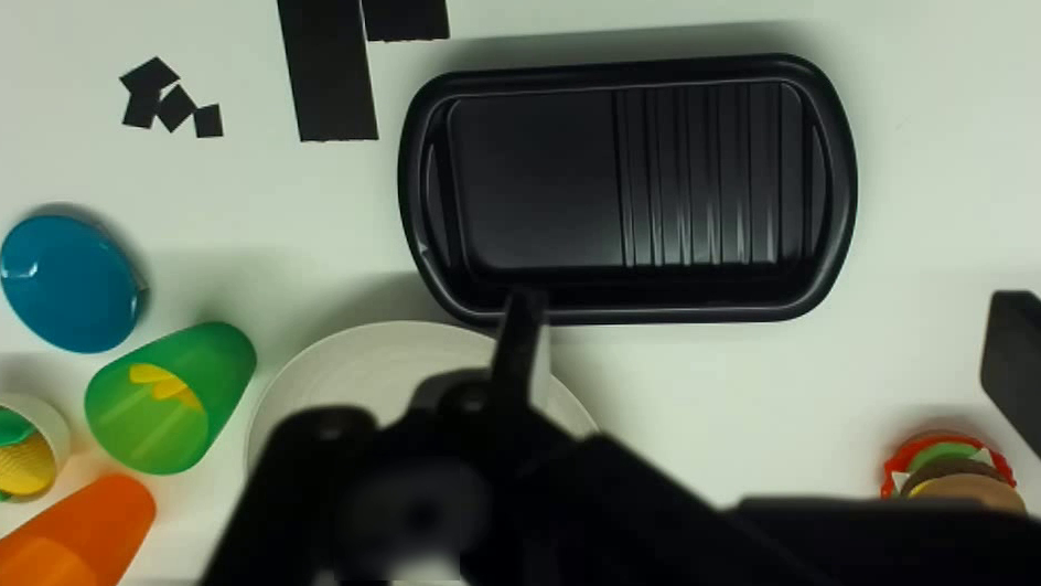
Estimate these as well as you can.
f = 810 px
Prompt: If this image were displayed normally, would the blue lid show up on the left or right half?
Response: Left

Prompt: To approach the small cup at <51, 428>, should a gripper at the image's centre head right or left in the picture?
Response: Left

